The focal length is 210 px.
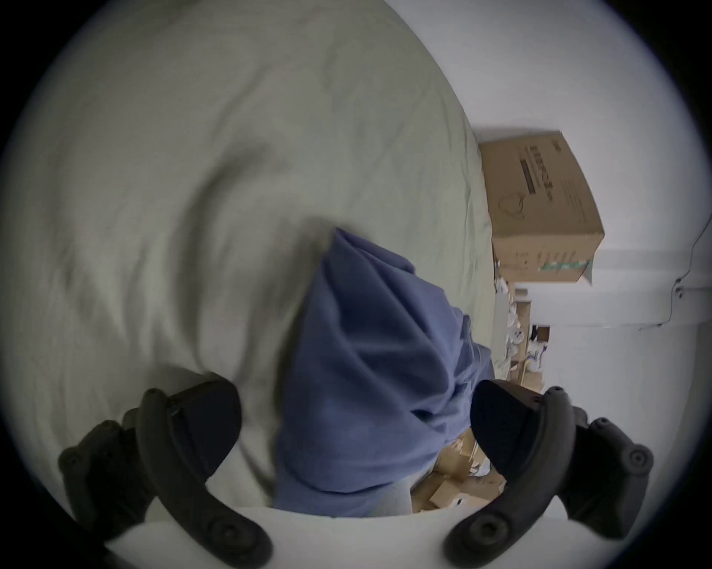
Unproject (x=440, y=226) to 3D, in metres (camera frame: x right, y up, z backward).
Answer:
(0.101, 0.072, -0.236)

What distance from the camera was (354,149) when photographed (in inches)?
4.97

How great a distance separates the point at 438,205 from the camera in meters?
0.235

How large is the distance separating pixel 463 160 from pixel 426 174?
0.296 metres

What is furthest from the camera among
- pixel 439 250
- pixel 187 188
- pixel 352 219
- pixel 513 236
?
pixel 513 236

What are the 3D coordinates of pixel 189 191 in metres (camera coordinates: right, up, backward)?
(-0.065, 0.037, -0.061)

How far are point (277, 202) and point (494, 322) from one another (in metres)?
0.912

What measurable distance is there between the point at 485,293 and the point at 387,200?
49.3 centimetres

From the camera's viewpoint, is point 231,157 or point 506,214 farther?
point 506,214

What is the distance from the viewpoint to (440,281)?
23.1 cm

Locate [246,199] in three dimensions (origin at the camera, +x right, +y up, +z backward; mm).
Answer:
(-48, 38, -79)

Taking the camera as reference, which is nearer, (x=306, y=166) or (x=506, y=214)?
(x=306, y=166)

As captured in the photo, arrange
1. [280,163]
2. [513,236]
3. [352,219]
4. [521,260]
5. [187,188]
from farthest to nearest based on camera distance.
[521,260] → [513,236] → [352,219] → [280,163] → [187,188]

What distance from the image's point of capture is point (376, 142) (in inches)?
5.67

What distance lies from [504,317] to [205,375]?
94.4cm

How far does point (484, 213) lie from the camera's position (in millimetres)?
546

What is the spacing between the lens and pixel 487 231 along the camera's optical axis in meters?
0.565

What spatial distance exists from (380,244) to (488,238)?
608mm

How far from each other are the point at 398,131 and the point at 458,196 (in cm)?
19.2

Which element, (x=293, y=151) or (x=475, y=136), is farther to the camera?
(x=475, y=136)

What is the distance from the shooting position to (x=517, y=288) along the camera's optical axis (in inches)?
83.78

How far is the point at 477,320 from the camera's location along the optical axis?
430mm

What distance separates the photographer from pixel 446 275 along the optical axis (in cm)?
24.8
